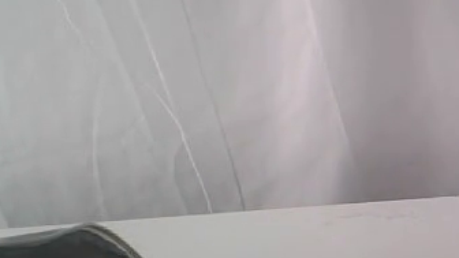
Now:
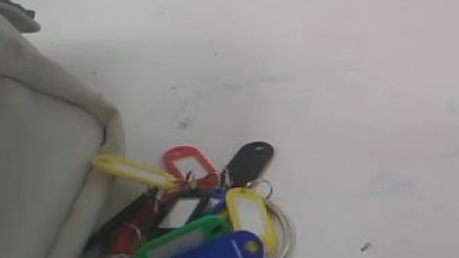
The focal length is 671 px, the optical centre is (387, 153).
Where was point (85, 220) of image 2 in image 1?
out of view
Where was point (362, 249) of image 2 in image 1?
out of view
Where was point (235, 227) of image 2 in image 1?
out of view
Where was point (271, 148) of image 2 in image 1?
out of view
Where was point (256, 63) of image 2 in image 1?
out of view
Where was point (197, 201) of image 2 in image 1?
out of view
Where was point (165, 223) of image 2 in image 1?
out of view
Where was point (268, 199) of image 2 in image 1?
out of view
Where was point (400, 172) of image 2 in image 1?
out of view
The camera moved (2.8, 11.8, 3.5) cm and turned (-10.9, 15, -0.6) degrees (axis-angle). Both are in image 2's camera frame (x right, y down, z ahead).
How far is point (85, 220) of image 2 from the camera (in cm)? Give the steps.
Match in image 1: out of view, so can't triangulate
Depth ≈ 36.0 cm
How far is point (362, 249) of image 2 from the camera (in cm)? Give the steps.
Match in image 1: out of view, so can't triangulate
Depth ≈ 36.0 cm
